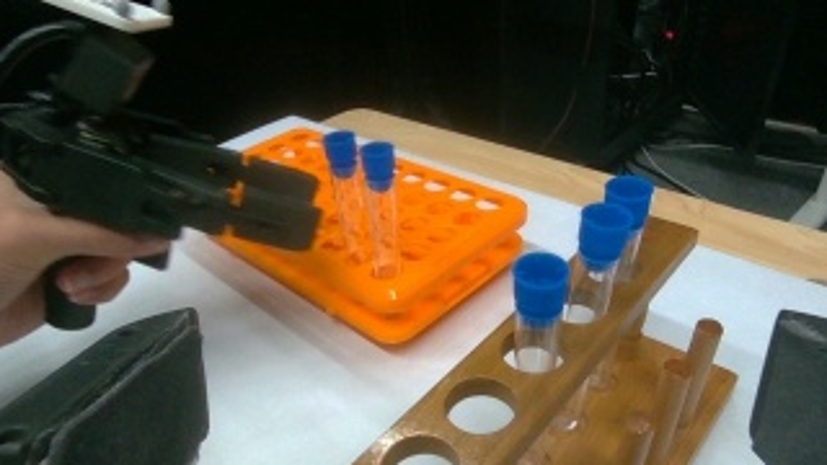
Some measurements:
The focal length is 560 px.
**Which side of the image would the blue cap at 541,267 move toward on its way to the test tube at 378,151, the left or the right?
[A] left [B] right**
A

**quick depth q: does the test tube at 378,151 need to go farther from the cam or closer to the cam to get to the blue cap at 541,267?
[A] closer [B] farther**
A

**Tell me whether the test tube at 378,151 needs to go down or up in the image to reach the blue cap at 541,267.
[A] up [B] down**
B

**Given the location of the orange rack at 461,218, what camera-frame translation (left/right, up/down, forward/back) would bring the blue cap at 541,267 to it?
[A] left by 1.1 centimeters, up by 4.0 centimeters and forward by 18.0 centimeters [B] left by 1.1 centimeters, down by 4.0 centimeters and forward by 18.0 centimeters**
A

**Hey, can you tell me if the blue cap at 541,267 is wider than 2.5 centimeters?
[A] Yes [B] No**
B

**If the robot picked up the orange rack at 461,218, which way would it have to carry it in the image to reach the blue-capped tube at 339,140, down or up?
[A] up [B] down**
A

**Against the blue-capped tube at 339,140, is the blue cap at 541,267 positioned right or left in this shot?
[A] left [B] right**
B

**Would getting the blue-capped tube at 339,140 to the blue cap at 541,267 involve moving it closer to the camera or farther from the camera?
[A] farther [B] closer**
B

